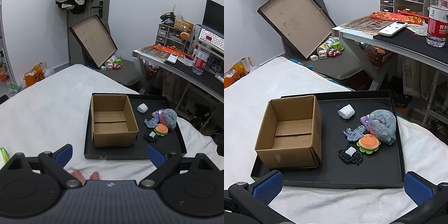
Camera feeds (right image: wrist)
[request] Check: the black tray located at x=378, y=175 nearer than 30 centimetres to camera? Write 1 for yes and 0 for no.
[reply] 0
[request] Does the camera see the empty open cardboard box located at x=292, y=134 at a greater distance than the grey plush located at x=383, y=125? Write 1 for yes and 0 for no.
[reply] 1
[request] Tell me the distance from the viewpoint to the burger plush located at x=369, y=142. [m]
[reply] 0.511 metres
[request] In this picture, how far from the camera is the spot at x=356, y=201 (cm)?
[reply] 41.8 centimetres
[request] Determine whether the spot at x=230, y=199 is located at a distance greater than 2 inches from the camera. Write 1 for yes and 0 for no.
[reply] 1
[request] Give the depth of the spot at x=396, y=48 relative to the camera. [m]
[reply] 0.524 metres
